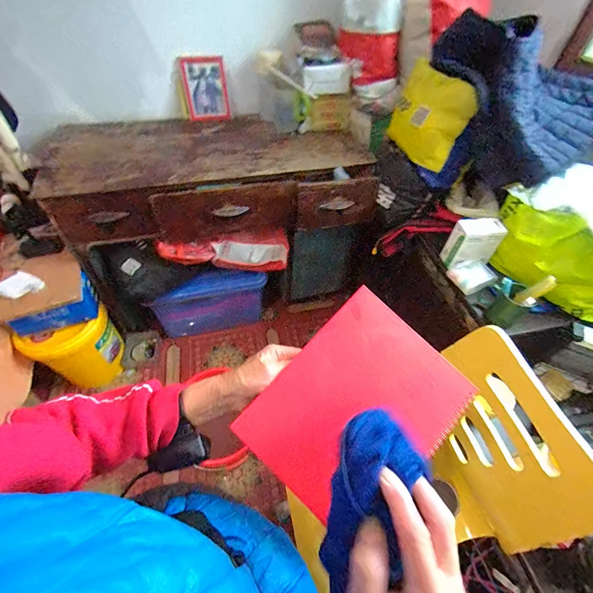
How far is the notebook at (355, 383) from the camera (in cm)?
39.7
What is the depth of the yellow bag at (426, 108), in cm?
101.3
